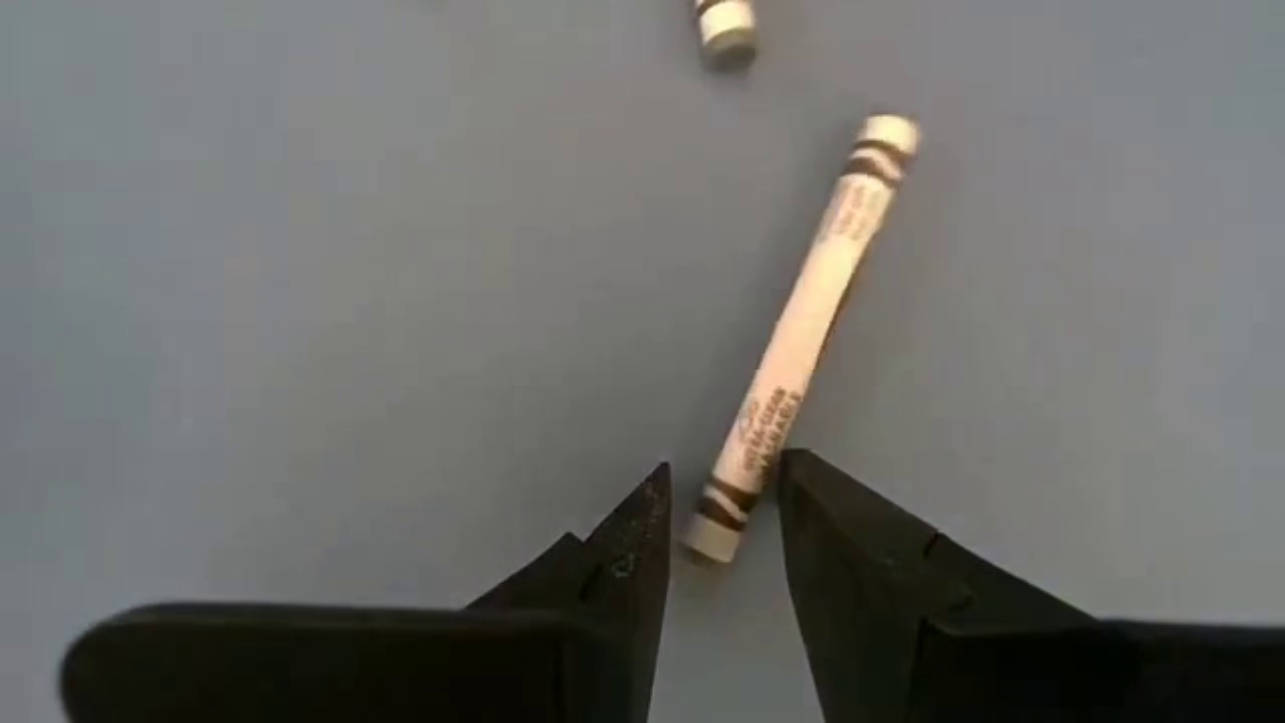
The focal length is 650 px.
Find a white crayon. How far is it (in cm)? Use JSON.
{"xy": [800, 344], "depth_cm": 10.5}
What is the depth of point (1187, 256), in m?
0.120
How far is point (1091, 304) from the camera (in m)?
0.119
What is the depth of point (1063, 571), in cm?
11.9
